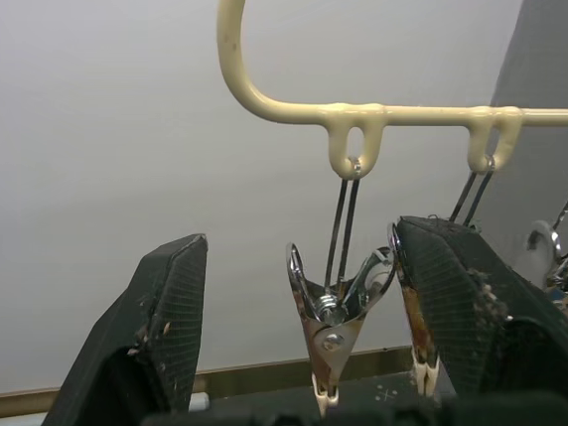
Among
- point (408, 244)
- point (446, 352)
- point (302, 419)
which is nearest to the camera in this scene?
point (302, 419)

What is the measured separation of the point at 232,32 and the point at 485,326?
0.10m

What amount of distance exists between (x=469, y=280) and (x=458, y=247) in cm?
1.0

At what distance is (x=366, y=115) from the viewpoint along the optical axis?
0.13 metres

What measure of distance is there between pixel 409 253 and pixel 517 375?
0.141ft

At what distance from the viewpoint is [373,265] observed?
0.10 m

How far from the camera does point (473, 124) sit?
140mm

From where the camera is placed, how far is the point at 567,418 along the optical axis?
50mm

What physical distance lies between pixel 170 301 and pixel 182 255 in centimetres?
1.4

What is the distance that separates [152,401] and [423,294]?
0.211 ft

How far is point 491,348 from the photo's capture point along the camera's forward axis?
0.216 feet

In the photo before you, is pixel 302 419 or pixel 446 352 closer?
pixel 302 419

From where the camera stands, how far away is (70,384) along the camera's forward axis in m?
0.06

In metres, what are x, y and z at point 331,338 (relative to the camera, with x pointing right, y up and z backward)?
(0.014, -0.035, -0.109)

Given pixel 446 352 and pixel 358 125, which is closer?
pixel 446 352

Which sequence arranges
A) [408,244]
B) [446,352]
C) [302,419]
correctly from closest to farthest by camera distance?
[302,419] → [446,352] → [408,244]

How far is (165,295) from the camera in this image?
7.2cm

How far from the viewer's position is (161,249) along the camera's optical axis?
0.09 m

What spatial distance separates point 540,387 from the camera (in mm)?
64

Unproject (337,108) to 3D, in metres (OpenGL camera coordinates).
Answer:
(0.018, 0.035, -0.132)

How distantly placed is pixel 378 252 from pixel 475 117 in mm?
59

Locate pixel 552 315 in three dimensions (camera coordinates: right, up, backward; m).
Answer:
(0.044, -0.017, -0.064)
